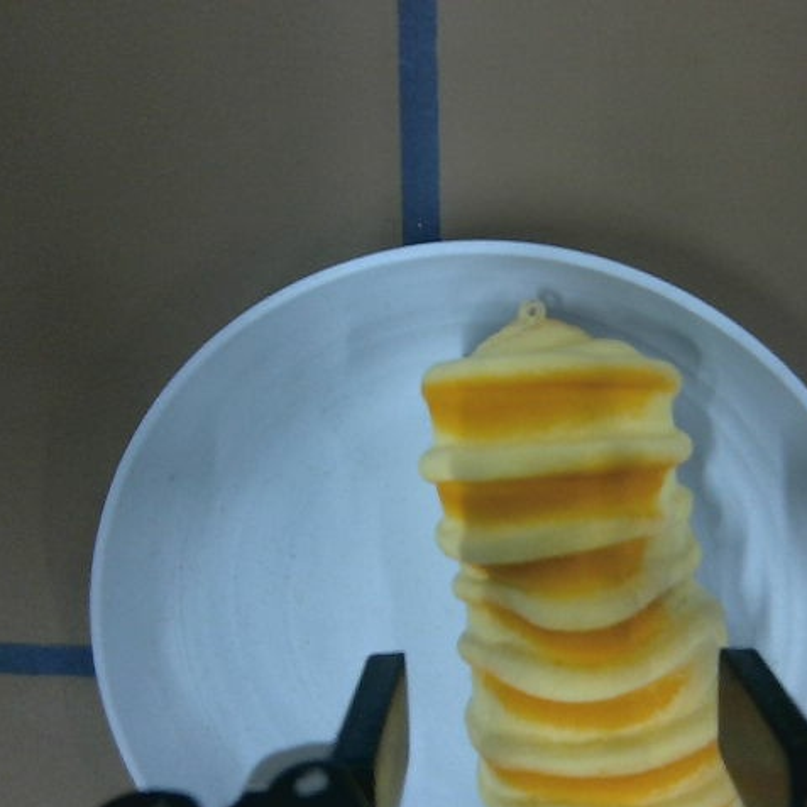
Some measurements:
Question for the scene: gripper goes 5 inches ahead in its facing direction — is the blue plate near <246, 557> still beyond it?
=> nope
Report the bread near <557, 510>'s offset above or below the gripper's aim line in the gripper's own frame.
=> up 1.4 inches
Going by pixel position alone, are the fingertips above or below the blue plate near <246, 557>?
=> below
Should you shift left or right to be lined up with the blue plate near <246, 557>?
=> left
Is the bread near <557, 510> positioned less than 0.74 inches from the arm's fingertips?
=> nope
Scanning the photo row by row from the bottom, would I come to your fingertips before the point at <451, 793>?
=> nope
